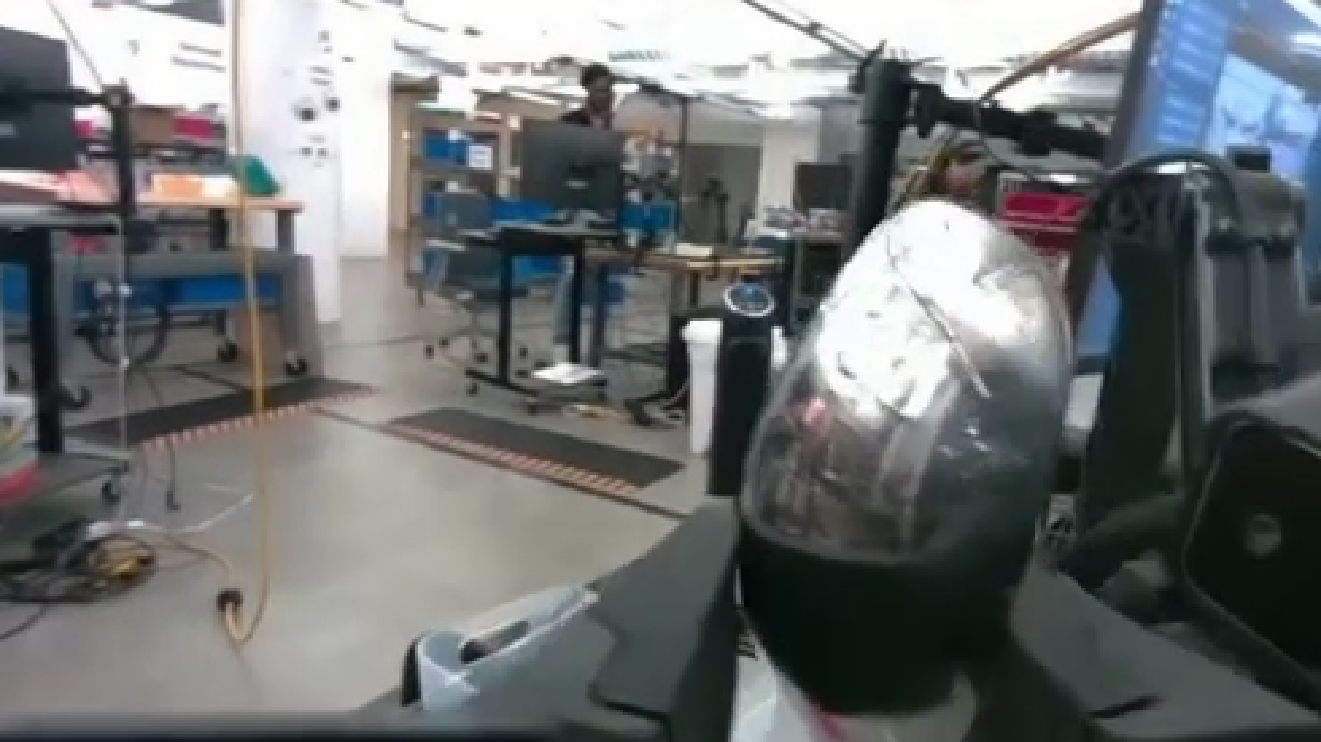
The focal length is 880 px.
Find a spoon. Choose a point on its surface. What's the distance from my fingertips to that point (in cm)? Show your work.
Where the fingertips would meet: at (822, 536), depth ≈ 11.0 cm
Spoon: at (904, 441), depth ≈ 8.3 cm
Forward = object depth - fingertip depth = 8.3 - 11.0 = -2.7 cm
Right of the fingertips ≈ 0.5 cm
Down from the fingertips ≈ -1.4 cm
Distance = √(forward² + right² + down²) = √((-2.7)² + 0.5² + (-1.4)²) = 3.1 cm
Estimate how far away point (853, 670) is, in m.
0.087
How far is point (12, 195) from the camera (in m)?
2.907
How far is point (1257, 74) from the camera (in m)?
0.904
